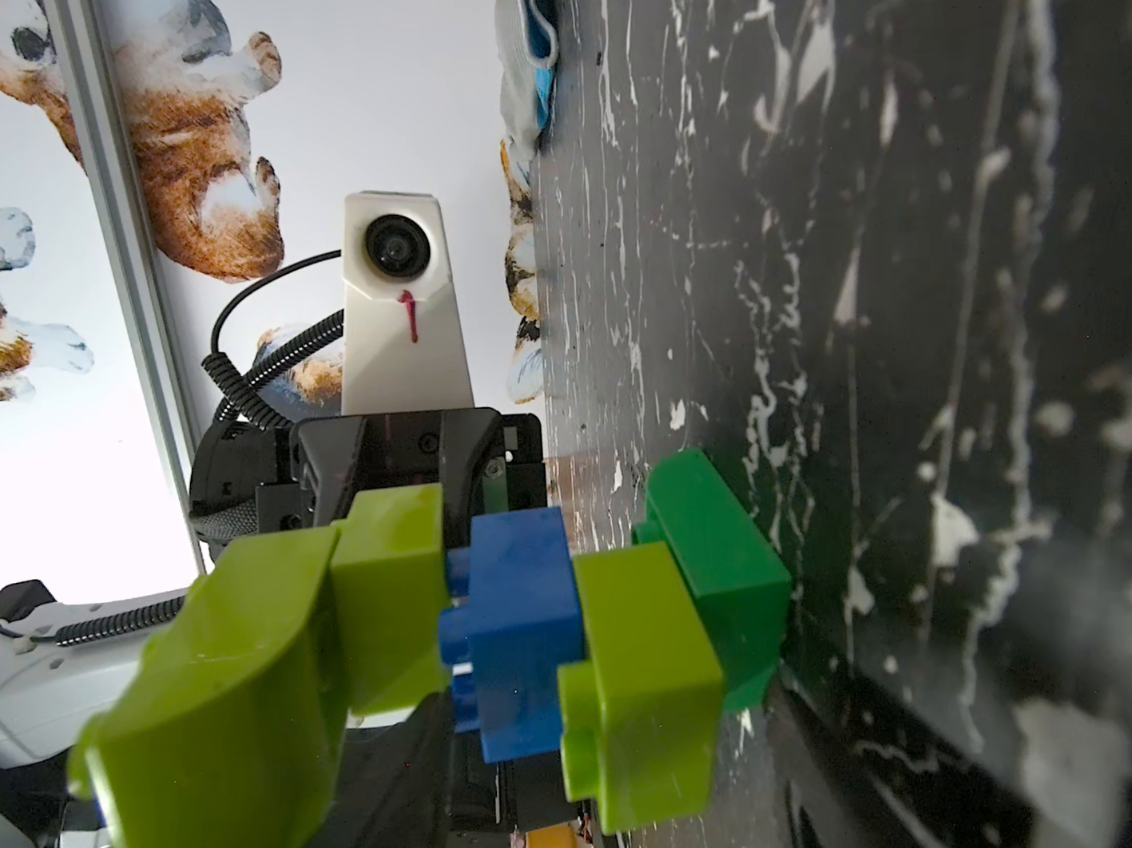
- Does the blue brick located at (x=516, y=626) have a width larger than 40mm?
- No.
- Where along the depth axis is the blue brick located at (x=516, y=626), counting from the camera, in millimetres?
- Estimated at 83mm.
